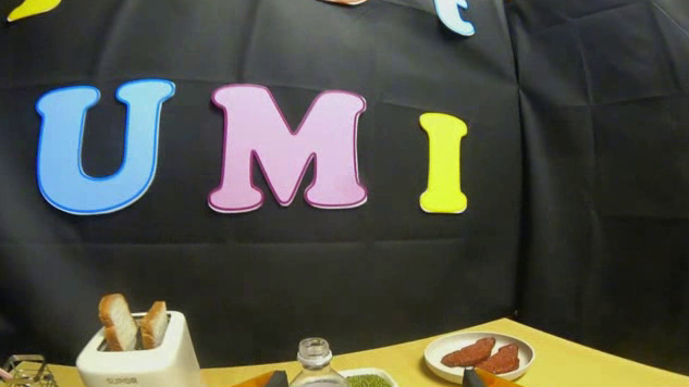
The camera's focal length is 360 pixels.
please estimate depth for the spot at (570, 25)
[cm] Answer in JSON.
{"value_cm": 97.4}
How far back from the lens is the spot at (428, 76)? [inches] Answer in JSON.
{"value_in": 37.4}
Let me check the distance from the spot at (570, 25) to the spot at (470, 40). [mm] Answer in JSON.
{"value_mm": 412}
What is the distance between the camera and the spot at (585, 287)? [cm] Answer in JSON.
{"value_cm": 87.3}
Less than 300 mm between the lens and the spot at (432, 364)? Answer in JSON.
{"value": false}
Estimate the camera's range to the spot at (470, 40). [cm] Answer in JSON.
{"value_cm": 106.8}
